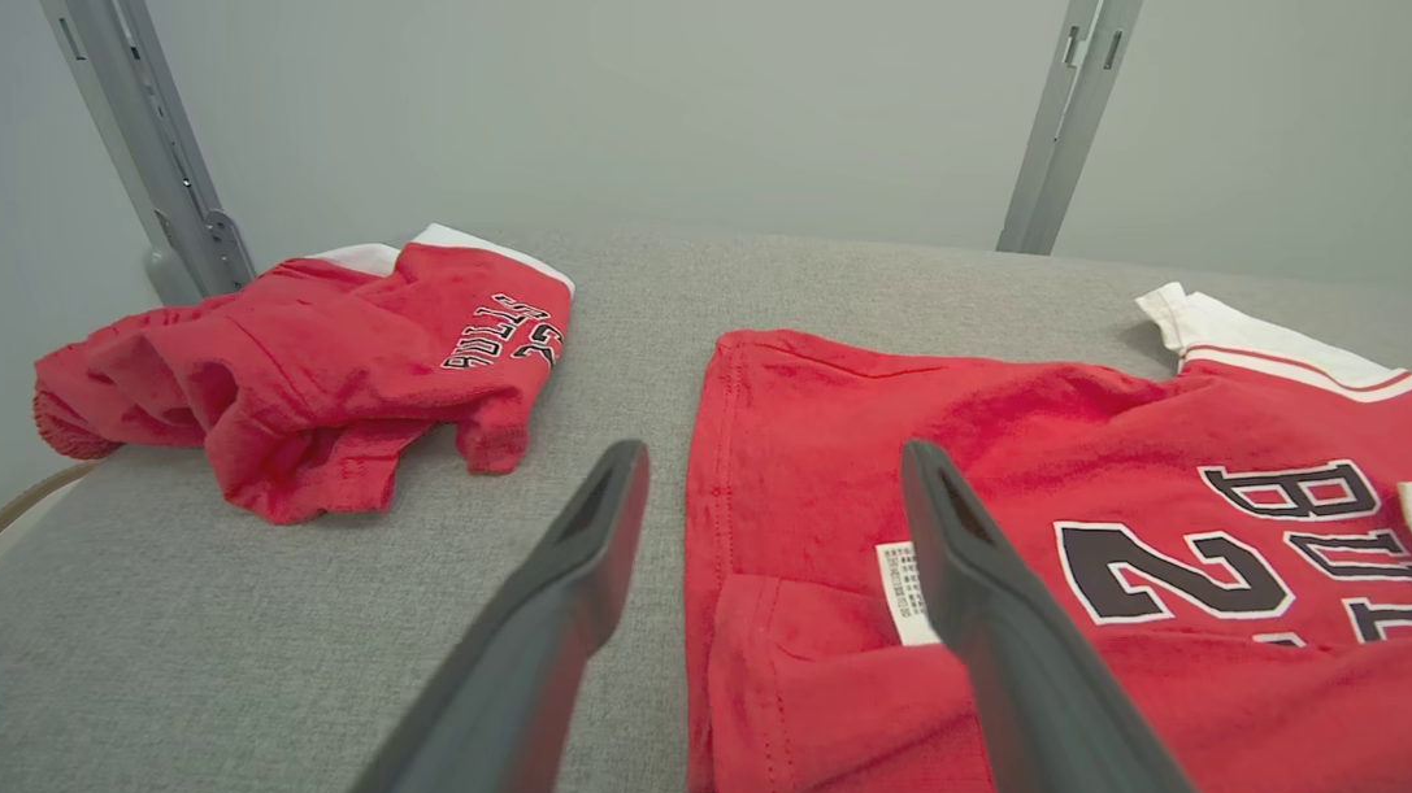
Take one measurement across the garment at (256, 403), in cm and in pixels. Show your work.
Real size ≈ 24.1 cm
Endpoints: (60, 451), (566, 328)
Apparent size = √((566 − 60)² + (451 − 328)²) = 521 px
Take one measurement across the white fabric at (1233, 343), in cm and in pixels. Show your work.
Real size ≈ 13.1 cm
Endpoints: (1139, 307), (1379, 399)
Apparent size = √((1379 − 1139)² + (399 − 307)²) = 257 px
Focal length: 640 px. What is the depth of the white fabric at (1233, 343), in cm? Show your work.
Distance = focal length × real size ÷ apparent size = 640 × 13.1 ÷ 257 = 32.6 cm
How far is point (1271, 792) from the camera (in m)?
0.171
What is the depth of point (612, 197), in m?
0.763
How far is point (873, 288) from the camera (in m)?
0.401
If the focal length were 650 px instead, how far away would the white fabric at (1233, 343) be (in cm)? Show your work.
Distance = focal length × real size ÷ apparent size = 650 × 13.1 ÷ 257 = 33.1 cm
